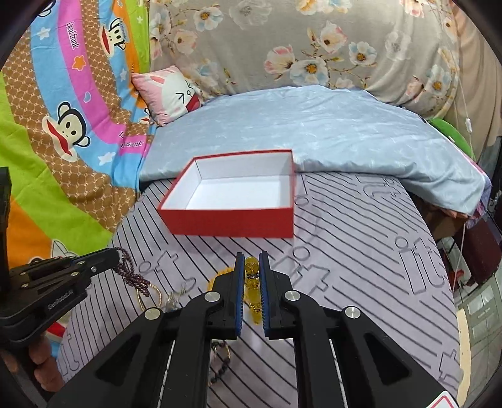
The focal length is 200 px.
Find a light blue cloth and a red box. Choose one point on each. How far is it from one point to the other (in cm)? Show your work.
Light blue cloth: at (340, 129), depth ≈ 52.4 cm
Red box: at (232, 194), depth ≈ 41.2 cm
Gap in the image plane ≈ 38.6 cm
Depth gap = 52.4 − 41.2 = 11.2 cm
Total distance = √(gap in the image plane² + depth gap²) = √(38.6² + 11.2²) = 40.2 cm
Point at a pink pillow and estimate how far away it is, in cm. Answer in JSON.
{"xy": [169, 95], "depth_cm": 80.9}
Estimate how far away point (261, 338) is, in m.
0.201
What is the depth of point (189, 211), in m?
0.294
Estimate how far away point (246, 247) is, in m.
0.305
